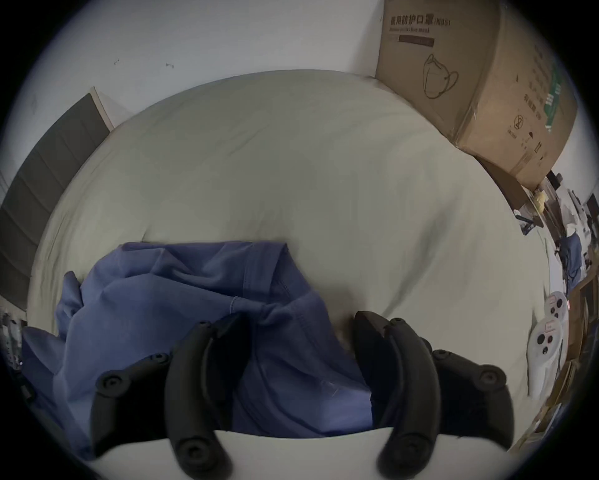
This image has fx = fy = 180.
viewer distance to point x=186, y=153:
17.3 centimetres.
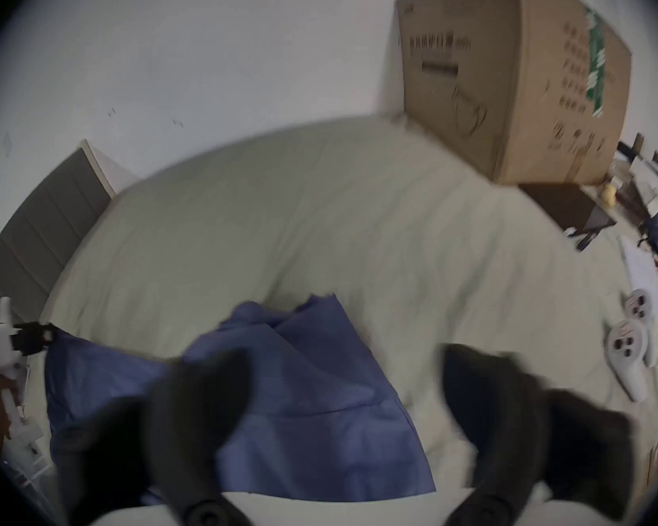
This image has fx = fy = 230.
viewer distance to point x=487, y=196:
33.4 centimetres.
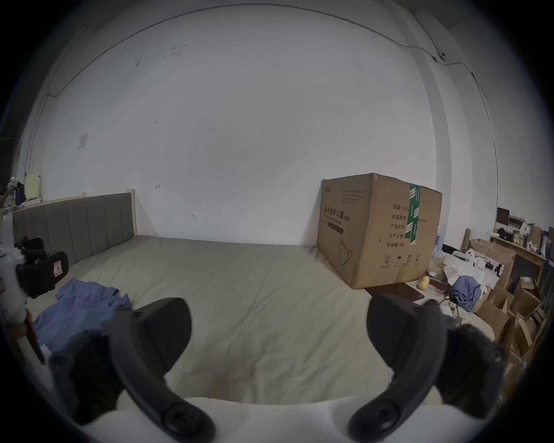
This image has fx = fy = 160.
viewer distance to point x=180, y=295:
49.0 centimetres.
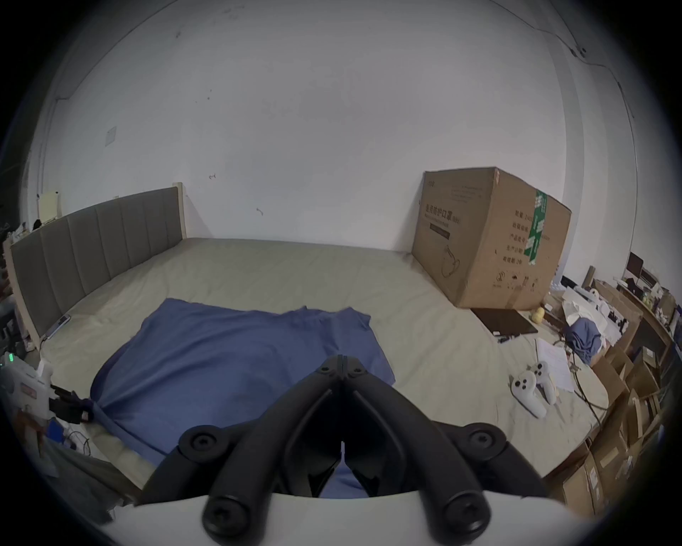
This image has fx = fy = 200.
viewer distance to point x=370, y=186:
104.8 centimetres.
